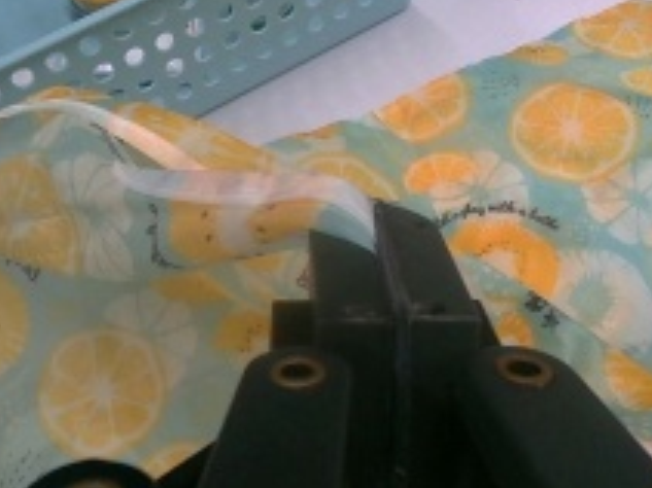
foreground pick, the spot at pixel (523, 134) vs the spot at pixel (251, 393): The spot at pixel (251, 393)
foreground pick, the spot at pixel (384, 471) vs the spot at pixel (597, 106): The spot at pixel (384, 471)
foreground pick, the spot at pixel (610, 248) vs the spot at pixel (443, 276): The spot at pixel (443, 276)
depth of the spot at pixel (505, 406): 7 centimetres
